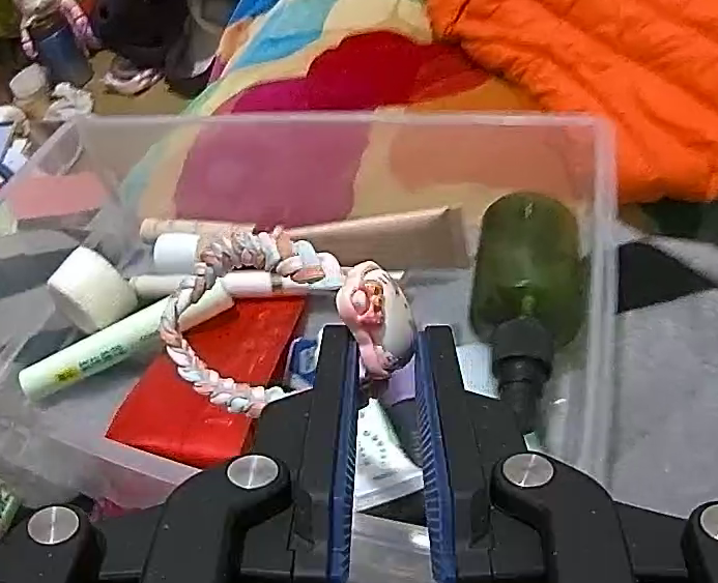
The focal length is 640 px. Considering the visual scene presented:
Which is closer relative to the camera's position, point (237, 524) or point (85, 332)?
point (237, 524)

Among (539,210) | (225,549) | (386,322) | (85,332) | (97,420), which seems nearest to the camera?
(225,549)

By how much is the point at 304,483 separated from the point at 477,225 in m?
0.196

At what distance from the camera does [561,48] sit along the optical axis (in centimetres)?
43.1

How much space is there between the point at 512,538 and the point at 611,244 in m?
0.123

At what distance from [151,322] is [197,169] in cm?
7.7

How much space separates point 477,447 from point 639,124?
370 millimetres

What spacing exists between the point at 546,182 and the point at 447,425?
170mm

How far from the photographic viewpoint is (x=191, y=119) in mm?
273

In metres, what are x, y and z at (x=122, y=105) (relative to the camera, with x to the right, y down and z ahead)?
(-0.399, -0.302, 0.990)

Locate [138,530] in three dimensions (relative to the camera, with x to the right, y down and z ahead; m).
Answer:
(-0.029, 0.033, 0.078)

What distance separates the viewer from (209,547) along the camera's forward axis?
0.069 metres

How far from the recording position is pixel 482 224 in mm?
258

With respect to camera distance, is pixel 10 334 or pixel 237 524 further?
pixel 10 334

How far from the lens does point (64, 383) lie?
266mm

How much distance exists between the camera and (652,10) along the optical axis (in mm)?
415

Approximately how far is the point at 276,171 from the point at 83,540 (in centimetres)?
22.3

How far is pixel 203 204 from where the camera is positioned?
1.009 ft

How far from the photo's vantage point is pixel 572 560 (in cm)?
6.5

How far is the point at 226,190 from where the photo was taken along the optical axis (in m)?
0.295

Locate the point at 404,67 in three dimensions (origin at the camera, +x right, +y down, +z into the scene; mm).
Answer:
(38, -186, 511)

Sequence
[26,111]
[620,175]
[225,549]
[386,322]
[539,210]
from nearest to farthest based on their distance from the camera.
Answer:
[225,549] < [386,322] < [539,210] < [620,175] < [26,111]

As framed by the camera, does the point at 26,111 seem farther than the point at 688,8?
Yes
